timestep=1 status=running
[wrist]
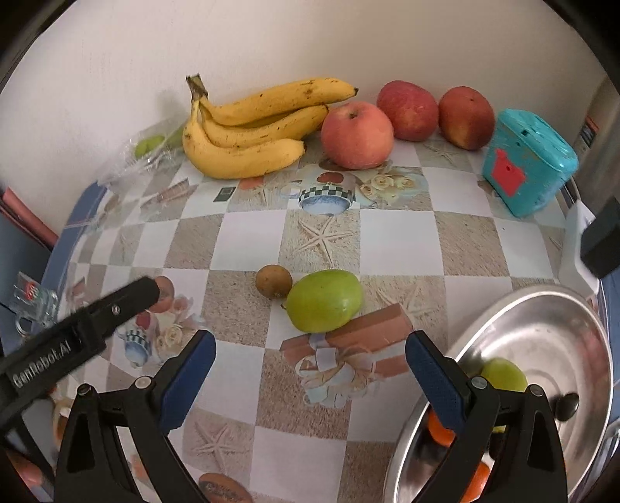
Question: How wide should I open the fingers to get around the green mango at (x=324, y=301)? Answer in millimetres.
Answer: ~49 mm

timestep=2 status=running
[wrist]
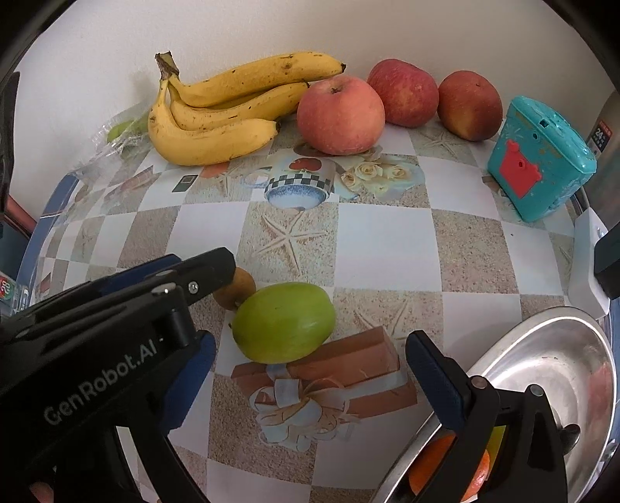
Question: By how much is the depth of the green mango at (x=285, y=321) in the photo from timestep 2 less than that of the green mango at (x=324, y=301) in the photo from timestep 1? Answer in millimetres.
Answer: 39 mm

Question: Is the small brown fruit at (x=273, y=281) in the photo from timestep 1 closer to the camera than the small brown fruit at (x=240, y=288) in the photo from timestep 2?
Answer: nope

